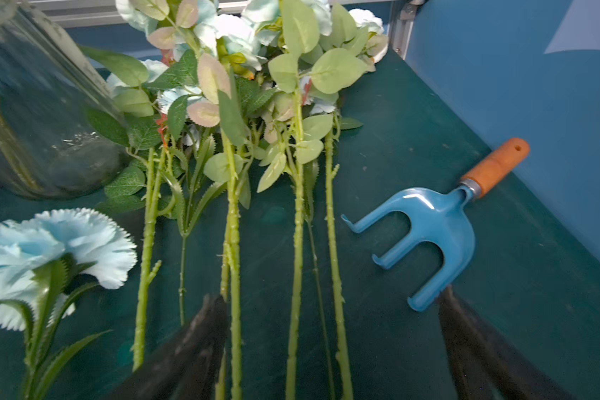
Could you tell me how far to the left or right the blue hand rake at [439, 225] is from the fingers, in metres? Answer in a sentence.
Lining my fingers up with the blue hand rake at [439, 225] takes a sideways move of 0.094 metres to the right.
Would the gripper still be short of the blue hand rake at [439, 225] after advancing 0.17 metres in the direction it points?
no
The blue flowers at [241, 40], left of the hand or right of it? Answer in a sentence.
With the gripper as reference, the blue flowers at [241, 40] sits to the left.
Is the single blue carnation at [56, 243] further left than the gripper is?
yes
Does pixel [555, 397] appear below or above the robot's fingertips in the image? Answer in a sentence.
In the image, pixel [555, 397] is below the robot's fingertips.
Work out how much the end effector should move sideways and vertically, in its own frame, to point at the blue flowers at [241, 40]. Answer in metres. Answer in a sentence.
The in-plane displacement from the gripper axis to the blue flowers at [241, 40] amounts to 0.086 metres to the left and 0.095 metres up.
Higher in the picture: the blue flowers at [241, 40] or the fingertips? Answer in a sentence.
In the picture, the blue flowers at [241, 40] appears higher than the fingertips.
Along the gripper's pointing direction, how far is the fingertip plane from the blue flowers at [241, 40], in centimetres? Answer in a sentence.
Ignoring sideways offset, the blue flowers at [241, 40] is ahead of the fingertips along the gripper's axis by 20.0 centimetres.
